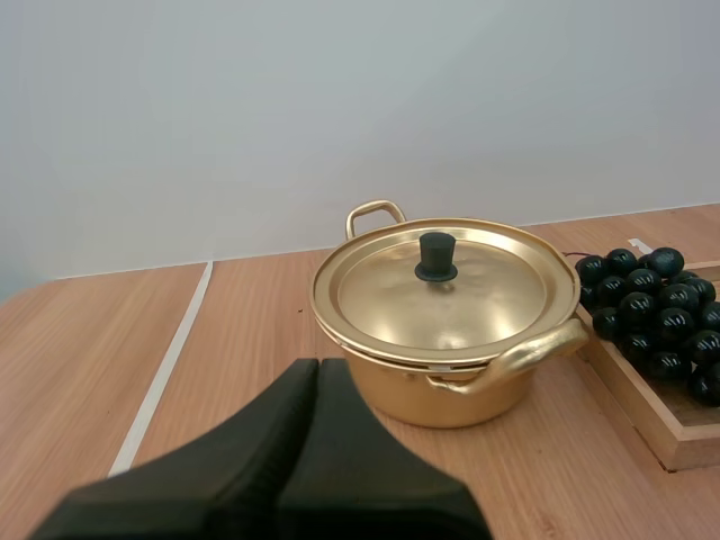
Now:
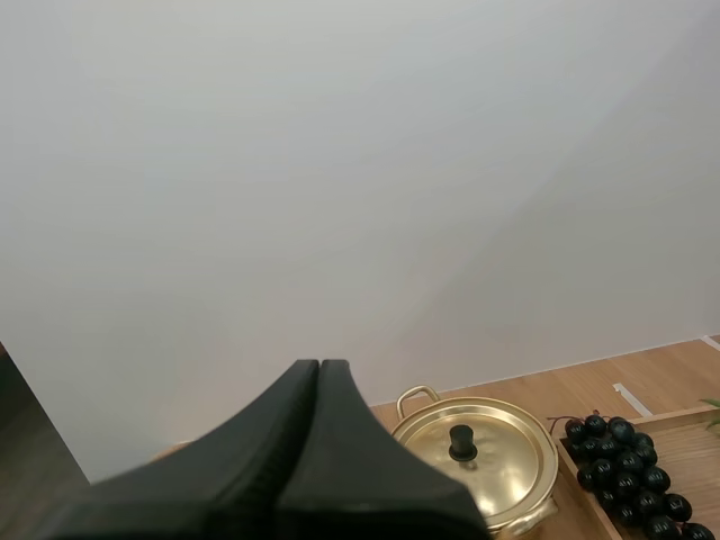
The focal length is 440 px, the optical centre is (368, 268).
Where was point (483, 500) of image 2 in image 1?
[462, 329]
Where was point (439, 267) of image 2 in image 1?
[426, 47]
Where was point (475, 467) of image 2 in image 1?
[452, 289]
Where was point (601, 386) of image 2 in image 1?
[613, 240]
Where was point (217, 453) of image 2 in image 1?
on the gripper
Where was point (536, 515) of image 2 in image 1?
[552, 338]
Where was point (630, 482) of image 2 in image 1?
[681, 319]
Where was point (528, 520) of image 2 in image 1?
[537, 346]
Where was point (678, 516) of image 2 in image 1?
out of view
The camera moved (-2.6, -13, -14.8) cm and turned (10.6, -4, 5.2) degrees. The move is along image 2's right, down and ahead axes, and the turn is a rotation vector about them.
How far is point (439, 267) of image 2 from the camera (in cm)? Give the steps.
Same point in image 1: (426, 47)
Lens distortion: small
Without the rotation = (426, 47) rotated by (-10.6, 4, -5.2) degrees = (437, 134)
Parallax in y = 134 - 267 = -133 px
Pixels from centre = 134 - 268 = -134 px
Depth = (focal length · move down - pixels from centre · move ahead) / parallax = (440 · (-13) - (-134) · (-14.8)) / (-133) = (-5720 - 1983.2) / (-133) = -7703.2 / (-133) = 57.9 cm
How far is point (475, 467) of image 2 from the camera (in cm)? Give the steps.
Same point in image 1: (452, 289)
Lens distortion: small
Without the rotation = (452, 289) rotated by (-10.6, 4, -5.2) degrees = (492, 364)
Parallax in y = 364 - 467 = -103 px
Pixels from centre = 364 - 268 = 96 px
Depth = (focal length · move down - pixels from centre · move ahead) / parallax = (440 · (-13) - 96 · (-14.8)) / (-103) = (-5720 - (-1420.8)) / (-103) = -4299.2 / (-103) = 41.7 cm
